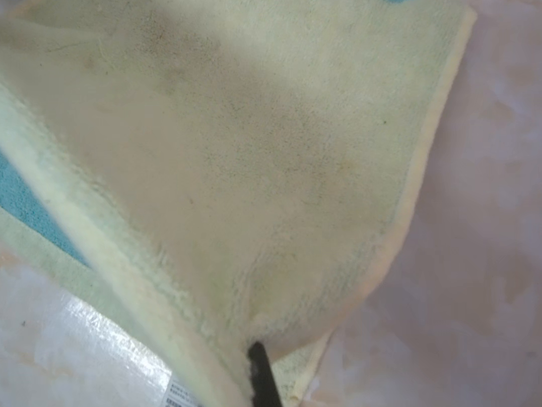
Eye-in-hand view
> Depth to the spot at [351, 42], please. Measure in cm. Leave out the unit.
18.5
